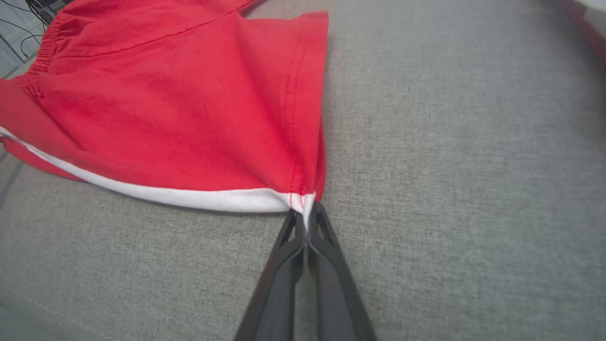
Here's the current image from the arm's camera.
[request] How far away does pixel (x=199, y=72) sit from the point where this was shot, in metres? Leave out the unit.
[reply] 0.162
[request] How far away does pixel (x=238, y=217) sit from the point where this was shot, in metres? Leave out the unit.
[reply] 0.118
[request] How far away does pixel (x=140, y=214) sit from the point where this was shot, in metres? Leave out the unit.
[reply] 0.137
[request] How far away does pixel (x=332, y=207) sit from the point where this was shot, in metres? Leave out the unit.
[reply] 0.107
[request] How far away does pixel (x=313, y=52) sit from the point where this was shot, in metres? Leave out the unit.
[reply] 0.144
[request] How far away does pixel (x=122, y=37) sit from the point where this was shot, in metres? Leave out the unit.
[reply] 0.218
